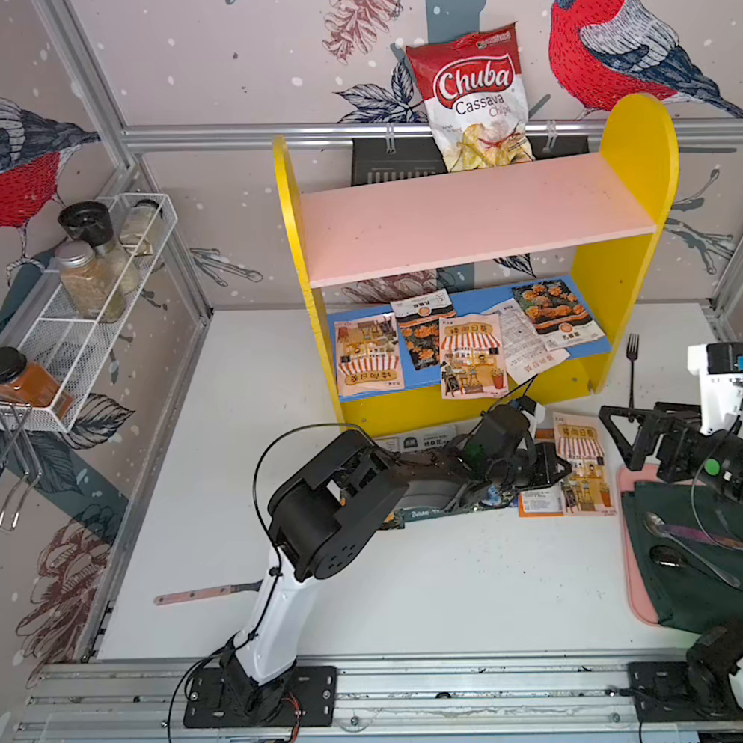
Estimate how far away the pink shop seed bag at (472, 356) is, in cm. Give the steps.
Real size ≈ 11.2 cm
Endpoints: (441, 360), (504, 352)
Apparent size = √((504 - 441)² + (360 - 352)²) = 64 px
Focal length ≈ 540 px
Distance = focal length × real size / apparent size = 540 × 11.2 / 64 = 94.5 cm
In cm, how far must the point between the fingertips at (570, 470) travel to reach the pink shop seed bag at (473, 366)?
23.8
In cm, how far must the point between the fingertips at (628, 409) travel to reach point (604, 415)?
5.2
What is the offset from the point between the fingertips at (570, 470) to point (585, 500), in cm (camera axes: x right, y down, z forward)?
2.4, 5.0, -0.5
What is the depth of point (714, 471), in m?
0.521
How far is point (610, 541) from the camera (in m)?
0.888
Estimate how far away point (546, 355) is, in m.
0.956
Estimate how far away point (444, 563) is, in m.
0.874
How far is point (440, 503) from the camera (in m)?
0.692
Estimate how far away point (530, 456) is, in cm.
76.3
